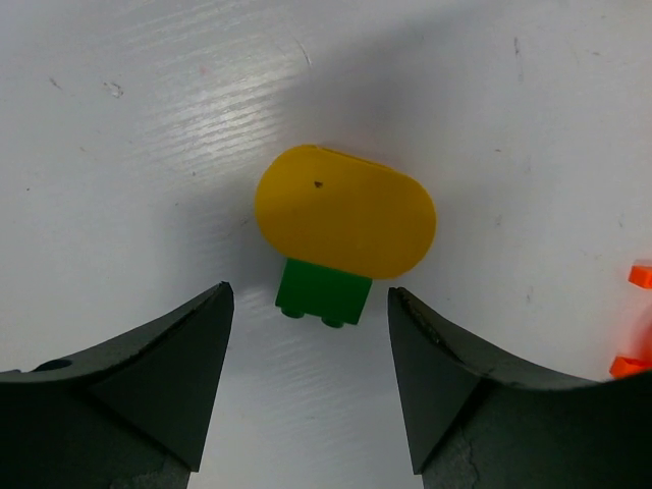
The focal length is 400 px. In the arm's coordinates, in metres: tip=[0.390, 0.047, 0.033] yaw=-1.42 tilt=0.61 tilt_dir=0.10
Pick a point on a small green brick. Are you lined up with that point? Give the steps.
Small green brick: pixel (323, 291)
Where the gripper would land if lowered straight down: (308, 294)
Gap right in the picture ≈ 0.005 m
Gap up in the picture ≈ 0.001 m
Picture right, in the arm's axes = (cos(yaw), sin(yaw)) = (cos(-1.42), sin(-1.42)) = (0.150, -0.989)
Picture up, in the arm's axes = (-sin(yaw), cos(yaw)) = (0.989, 0.150)
Move = gap right · picture right + gap up · picture up = 0.005 · (0.150, -0.989) + 0.001 · (0.989, 0.150) = (0.002, -0.005) m
Goal = tip + move = (0.390, 0.047) + (0.002, -0.005) = (0.392, 0.042) m
Length of the move = √(0.002² + (-0.005)²) = 0.005 m
Lined up (within 0.02 m)? 0.005 < 0.02, so yes
